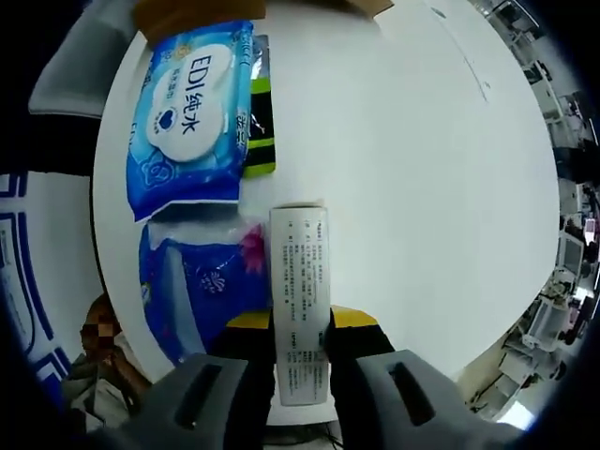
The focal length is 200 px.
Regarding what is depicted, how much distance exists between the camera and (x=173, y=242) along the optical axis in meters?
0.10

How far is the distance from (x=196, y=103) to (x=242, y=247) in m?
0.11

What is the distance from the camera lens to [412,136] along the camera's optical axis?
6.10 inches

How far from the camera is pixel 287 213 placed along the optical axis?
3.78 inches

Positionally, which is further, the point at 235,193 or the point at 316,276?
the point at 235,193

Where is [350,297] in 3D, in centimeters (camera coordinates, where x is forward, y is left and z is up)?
(16.0, -4.3, -6.6)

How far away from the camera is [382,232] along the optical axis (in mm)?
158

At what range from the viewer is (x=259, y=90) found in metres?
0.14

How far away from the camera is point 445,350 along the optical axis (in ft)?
0.57

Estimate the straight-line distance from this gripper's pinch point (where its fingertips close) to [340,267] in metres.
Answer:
0.04

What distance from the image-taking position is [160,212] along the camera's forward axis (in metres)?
0.12

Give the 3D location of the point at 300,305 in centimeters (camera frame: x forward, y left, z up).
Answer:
(8.9, 0.0, -4.0)

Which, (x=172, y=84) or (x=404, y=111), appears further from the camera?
(x=404, y=111)

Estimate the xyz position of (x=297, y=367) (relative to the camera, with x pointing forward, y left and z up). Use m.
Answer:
(0.082, 0.002, -0.075)

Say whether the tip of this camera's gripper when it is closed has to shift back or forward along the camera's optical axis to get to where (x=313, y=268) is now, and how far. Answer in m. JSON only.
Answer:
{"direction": "back", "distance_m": 0.035}

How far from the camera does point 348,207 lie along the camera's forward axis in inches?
6.11

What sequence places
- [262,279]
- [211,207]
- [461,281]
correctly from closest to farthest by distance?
[262,279] < [211,207] < [461,281]

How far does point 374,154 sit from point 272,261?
12.5 centimetres

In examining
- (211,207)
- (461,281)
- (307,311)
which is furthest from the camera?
(461,281)

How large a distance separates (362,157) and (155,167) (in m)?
0.17

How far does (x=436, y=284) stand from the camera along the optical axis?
165 millimetres

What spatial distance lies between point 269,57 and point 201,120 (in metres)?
0.10

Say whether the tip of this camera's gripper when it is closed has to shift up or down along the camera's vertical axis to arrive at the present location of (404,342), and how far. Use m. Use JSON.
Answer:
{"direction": "down", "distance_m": 0.079}

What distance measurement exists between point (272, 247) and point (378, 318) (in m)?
0.14

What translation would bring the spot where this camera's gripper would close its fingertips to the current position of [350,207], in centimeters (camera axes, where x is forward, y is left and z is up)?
(2.8, -2.8, 6.7)

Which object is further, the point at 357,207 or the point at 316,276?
the point at 357,207

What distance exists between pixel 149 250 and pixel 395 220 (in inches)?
7.83
